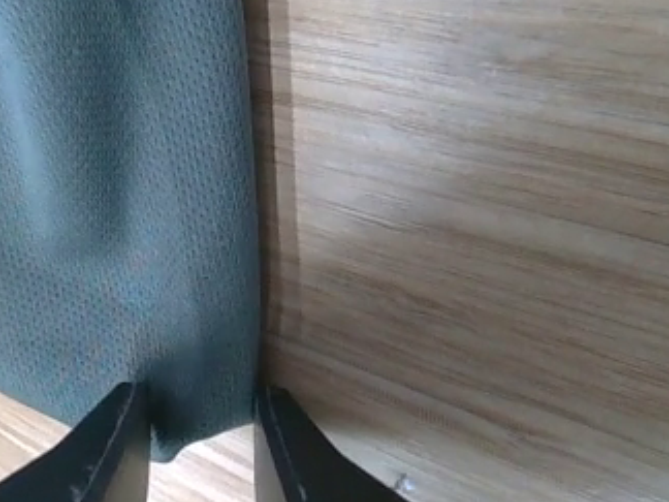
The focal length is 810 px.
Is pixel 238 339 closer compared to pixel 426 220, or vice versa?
pixel 426 220

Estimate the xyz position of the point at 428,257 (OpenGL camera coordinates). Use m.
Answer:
(0.013, -0.001, -0.120)

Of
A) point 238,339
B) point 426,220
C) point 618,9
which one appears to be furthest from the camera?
point 238,339

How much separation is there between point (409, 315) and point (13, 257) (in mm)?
80

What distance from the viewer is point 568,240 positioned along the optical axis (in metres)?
0.108

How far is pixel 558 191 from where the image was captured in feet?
0.347

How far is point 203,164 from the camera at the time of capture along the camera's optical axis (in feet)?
0.408

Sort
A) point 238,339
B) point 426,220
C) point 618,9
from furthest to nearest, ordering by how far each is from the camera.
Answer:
point 238,339 → point 426,220 → point 618,9

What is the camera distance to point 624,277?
0.106 metres

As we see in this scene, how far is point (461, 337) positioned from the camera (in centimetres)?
12.2

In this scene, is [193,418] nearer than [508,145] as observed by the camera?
No

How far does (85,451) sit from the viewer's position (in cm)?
10.1

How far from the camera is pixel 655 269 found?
10.3 cm

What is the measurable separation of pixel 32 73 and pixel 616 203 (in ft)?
0.289

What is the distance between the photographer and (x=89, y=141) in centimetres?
12.9

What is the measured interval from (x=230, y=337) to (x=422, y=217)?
4.1 centimetres

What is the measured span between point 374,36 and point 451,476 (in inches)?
2.75

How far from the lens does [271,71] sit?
0.398 feet

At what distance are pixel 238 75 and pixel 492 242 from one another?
43 mm

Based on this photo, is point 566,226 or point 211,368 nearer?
point 566,226

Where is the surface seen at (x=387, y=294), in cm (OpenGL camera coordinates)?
(0.8, -0.7, -12.6)

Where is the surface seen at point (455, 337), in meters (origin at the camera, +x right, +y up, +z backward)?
(0.017, -0.013, -0.122)
